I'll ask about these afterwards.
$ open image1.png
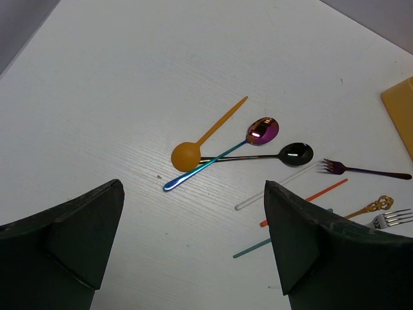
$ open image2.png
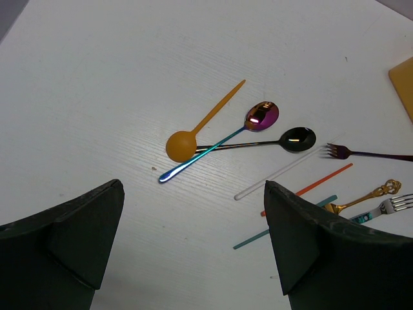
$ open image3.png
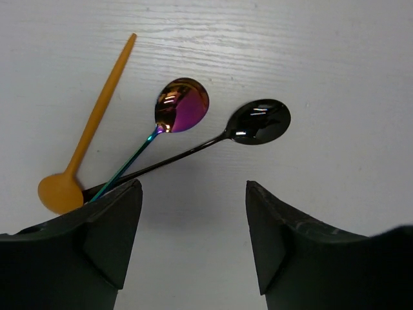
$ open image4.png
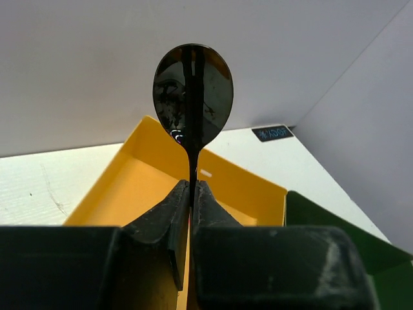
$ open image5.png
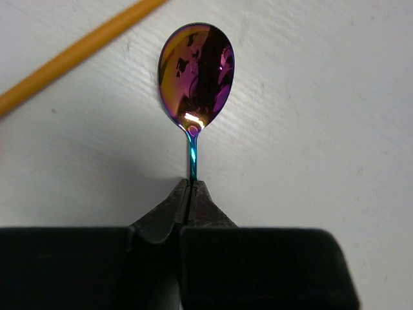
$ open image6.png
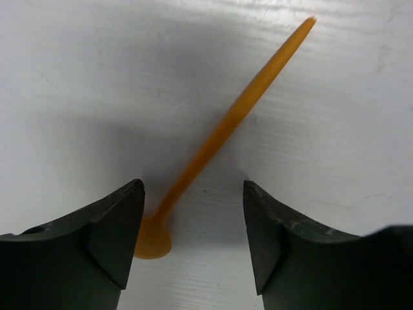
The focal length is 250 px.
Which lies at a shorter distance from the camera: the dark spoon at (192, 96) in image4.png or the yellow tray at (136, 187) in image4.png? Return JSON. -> {"estimate": "dark spoon"}
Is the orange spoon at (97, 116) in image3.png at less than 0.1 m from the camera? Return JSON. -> {"estimate": false}
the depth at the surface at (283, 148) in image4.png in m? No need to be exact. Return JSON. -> {"estimate_m": 0.48}
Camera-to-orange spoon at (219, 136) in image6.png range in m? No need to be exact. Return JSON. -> {"estimate_m": 0.14}
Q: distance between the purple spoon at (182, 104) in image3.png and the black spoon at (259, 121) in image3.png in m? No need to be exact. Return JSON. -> {"estimate_m": 0.07}
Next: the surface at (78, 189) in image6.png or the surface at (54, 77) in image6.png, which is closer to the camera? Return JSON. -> {"estimate": "surface at (54, 77) in image6.png"}
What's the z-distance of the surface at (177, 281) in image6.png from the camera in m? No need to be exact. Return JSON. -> {"estimate_m": 0.19}
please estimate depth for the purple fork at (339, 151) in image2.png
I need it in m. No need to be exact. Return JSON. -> {"estimate_m": 0.42}
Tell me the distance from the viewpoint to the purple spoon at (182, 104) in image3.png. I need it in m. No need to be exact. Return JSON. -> {"estimate_m": 0.20}
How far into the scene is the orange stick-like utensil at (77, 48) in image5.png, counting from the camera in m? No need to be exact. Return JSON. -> {"estimate_m": 0.13}
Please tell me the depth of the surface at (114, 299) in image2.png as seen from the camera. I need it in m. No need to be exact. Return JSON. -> {"estimate_m": 0.31}
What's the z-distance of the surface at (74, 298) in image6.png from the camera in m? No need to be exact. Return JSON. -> {"estimate_m": 0.07}
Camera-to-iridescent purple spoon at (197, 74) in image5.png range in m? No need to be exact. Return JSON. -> {"estimate_m": 0.13}
